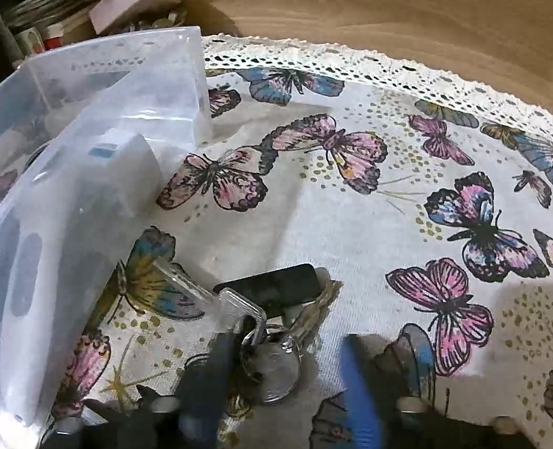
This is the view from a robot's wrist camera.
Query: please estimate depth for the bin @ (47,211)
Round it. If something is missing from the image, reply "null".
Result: Approx. 13 centimetres
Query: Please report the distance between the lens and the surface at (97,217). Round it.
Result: Approx. 15 centimetres
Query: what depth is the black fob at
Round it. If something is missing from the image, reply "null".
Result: Approx. 13 centimetres
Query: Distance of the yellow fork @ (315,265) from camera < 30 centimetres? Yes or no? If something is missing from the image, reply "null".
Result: null
